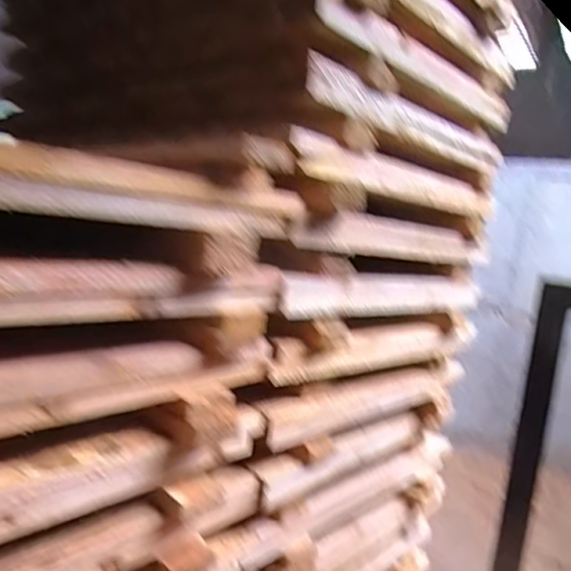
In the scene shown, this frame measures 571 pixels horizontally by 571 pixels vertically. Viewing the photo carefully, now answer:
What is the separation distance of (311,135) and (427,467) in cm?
63.8

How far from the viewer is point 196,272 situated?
1.379ft

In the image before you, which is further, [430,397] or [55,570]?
[430,397]

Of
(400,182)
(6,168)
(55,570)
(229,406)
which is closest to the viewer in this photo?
(6,168)

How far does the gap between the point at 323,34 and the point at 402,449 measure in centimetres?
62.2

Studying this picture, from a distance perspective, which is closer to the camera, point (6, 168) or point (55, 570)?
point (6, 168)

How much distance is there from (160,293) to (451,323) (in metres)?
0.553

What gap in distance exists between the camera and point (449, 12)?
0.681 metres

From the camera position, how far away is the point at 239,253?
17.33 inches

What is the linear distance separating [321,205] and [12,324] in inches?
12.87

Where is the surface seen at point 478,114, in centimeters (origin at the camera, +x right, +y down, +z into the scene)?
(30.3, -26.8, 79.3)

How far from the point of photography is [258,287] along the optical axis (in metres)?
0.514

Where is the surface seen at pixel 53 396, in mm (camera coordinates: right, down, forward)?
(-166, 80, 363)

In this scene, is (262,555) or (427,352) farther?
(427,352)

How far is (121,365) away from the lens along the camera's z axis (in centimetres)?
41.0

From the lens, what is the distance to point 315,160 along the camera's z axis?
52.4 cm

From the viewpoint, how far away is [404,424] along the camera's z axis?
0.808 metres

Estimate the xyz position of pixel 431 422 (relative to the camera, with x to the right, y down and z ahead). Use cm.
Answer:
(24.6, 23.2, 85.8)

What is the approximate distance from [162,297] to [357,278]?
0.285 meters

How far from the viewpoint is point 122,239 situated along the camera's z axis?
39.5cm

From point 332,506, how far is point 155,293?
17.36 inches

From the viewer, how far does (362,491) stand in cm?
73.9

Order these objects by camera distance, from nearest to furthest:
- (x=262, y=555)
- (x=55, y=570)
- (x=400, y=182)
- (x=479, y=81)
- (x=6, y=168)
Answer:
(x=6, y=168) < (x=55, y=570) < (x=262, y=555) < (x=400, y=182) < (x=479, y=81)
